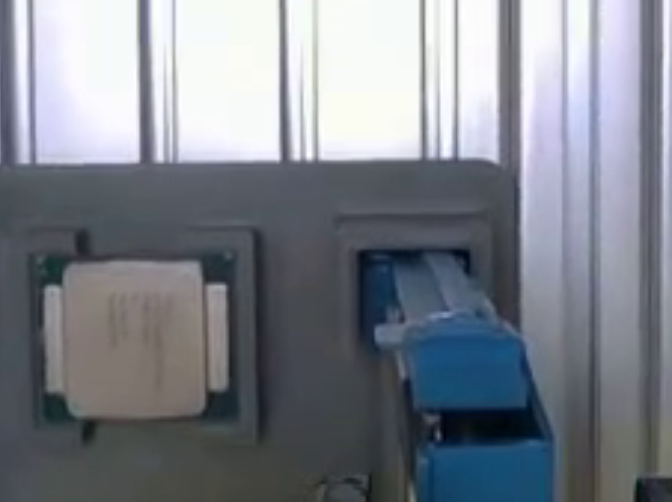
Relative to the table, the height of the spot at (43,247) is 1.5 centimeters.
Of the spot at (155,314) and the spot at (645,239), the spot at (645,239) is lower.
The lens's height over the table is 32.8 centimeters.
